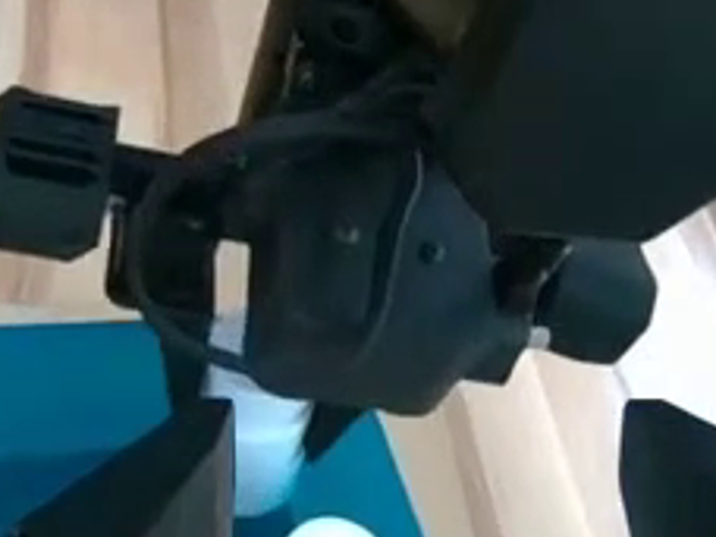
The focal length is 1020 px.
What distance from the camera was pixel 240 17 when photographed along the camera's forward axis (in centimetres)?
57.8

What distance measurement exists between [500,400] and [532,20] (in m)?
0.33

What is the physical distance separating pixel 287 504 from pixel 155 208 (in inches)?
6.10

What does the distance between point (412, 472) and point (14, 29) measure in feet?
0.96

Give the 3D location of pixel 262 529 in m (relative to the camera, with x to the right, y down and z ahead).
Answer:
(-0.035, 0.095, 0.372)

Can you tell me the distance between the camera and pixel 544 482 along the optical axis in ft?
1.44

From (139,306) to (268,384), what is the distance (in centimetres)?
5.0

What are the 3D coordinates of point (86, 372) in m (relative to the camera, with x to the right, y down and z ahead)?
(-0.091, 0.035, 0.343)

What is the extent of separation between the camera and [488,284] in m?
0.22

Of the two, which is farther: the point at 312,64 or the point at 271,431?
the point at 271,431

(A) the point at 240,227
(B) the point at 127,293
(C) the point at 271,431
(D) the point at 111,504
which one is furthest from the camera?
(C) the point at 271,431

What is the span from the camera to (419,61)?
0.737 feet

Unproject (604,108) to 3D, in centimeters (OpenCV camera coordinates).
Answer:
(3.9, -2.5, 16.2)

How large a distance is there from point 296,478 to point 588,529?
146mm

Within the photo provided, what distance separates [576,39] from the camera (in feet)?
0.51

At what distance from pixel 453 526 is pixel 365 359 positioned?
0.682 ft

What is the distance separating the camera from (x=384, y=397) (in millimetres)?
234

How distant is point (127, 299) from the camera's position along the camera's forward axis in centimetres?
27.1

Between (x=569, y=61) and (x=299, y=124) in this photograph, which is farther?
(x=299, y=124)

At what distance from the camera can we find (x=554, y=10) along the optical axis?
0.500 feet

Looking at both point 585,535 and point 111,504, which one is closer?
point 111,504

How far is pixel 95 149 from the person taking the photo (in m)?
0.25

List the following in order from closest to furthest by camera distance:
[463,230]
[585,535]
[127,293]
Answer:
1. [463,230]
2. [127,293]
3. [585,535]
